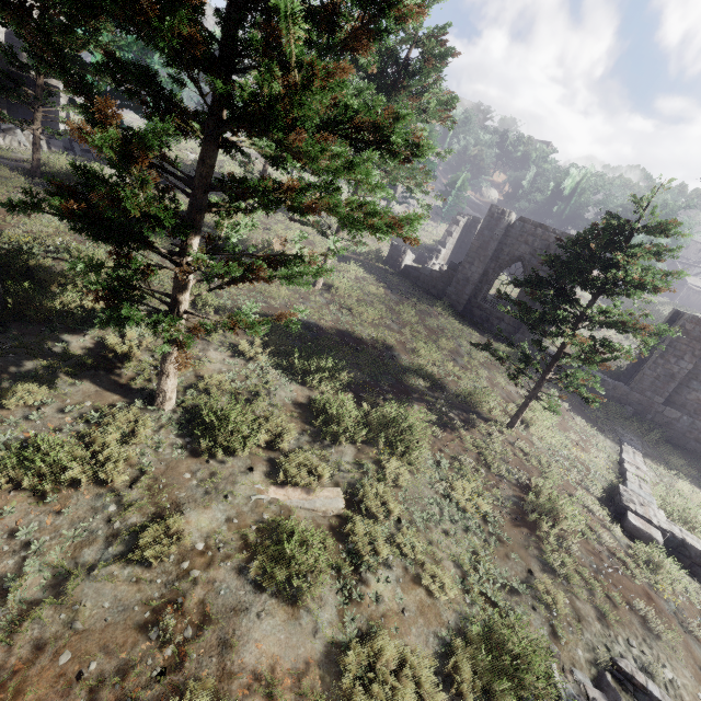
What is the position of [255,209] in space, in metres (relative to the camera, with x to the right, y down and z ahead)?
(-1.87, -2.78, 6.93)

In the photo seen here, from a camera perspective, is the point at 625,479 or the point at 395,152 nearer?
the point at 395,152

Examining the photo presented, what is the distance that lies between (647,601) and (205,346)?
40.9 feet

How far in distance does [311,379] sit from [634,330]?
29.5ft

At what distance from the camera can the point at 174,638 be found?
4402mm

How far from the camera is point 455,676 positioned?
5281 mm

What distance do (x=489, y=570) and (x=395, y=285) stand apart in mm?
15758

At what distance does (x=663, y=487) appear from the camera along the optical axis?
1227 centimetres

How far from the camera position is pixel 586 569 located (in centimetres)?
797

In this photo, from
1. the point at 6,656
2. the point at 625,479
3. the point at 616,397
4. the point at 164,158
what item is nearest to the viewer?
the point at 6,656

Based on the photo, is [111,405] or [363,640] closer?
[363,640]

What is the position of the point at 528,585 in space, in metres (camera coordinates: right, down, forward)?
(3.75, 4.95, 7.38)

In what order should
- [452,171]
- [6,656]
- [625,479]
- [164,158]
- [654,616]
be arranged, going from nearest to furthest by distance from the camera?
1. [6,656]
2. [164,158]
3. [654,616]
4. [625,479]
5. [452,171]

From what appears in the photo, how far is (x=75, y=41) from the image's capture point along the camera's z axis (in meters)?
13.0

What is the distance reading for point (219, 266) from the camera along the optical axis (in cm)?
501

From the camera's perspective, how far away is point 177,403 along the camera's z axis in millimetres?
7656

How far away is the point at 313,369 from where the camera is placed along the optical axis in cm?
1077

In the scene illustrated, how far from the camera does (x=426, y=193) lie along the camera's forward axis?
14758 millimetres

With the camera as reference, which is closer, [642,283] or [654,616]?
[654,616]

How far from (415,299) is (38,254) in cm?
1560

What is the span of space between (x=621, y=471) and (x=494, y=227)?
13.3 m

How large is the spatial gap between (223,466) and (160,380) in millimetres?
2206

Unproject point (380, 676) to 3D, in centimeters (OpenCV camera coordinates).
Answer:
(41, 446, 480)
